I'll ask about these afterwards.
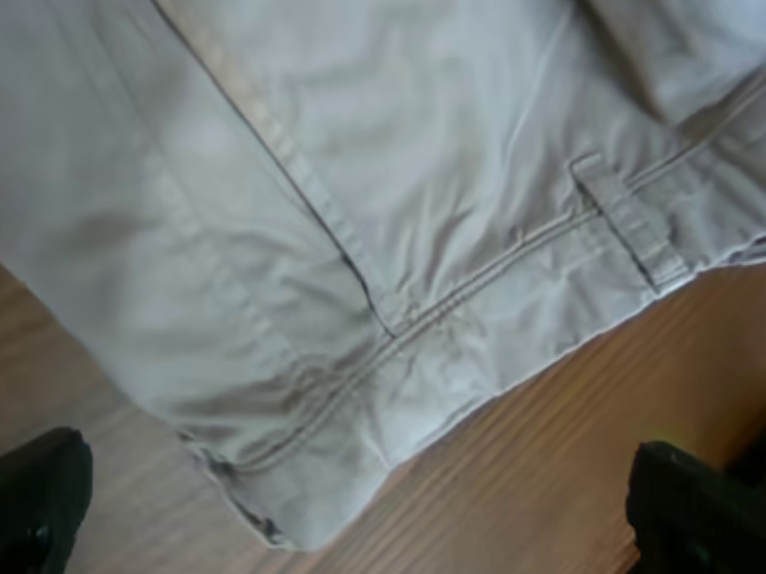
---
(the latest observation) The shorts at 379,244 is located 117 mm from the end effector's fingertips.
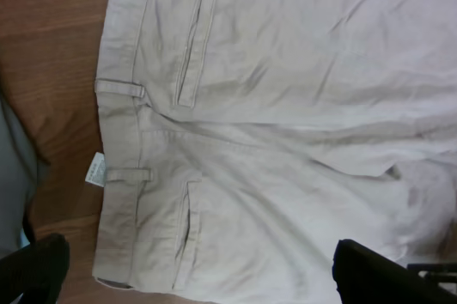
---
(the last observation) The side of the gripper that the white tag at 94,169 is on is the left.
